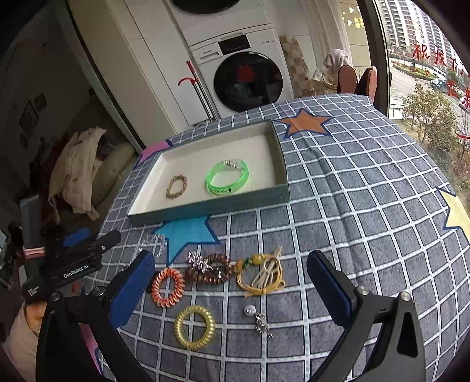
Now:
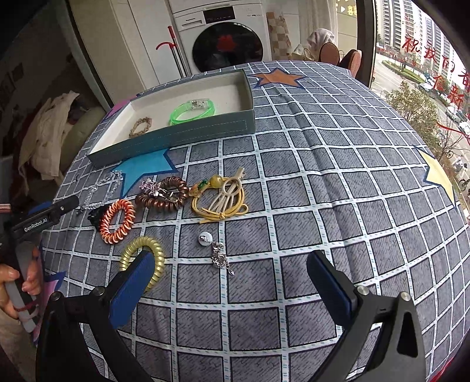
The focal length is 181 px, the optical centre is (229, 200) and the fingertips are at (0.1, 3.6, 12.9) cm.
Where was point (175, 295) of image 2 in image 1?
[225, 351]
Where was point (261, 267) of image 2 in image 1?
[294, 332]
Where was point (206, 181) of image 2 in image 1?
[249, 260]
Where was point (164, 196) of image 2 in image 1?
[212, 272]
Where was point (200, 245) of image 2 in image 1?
[245, 315]
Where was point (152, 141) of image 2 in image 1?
[192, 210]
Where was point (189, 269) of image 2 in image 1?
[236, 333]
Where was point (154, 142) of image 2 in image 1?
[194, 211]
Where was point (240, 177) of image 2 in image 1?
[278, 255]
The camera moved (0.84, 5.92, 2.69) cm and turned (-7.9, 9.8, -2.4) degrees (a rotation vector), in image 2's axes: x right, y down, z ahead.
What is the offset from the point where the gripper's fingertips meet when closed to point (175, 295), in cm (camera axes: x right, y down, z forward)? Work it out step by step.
Match in image 1: (225, 351)
Lens distortion: too large to triangulate
Depth by eye: about 13.3 cm
Right of the camera: about -4.6 cm
Down from the camera: about 8.0 cm
From the fingertips = (right, down, depth) - fingertips = (-4.6, 8.0, 13.3) - (0.1, 3.6, 12.9) = (-4.7, 4.4, 0.4) cm
Between the fingers? no
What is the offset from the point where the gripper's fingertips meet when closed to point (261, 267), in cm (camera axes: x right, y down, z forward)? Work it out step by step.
Match in image 1: (294, 332)
Lens distortion: too large to triangulate
Depth by eye: about 13.5 cm
Right of the camera: about 2.5 cm
Down from the camera: about 5.3 cm
From the fingertips = (right, down, depth) - fingertips = (2.5, 5.3, 13.5) - (0.1, 3.6, 12.9) = (2.4, 1.7, 0.6) cm
Between the fingers? maybe
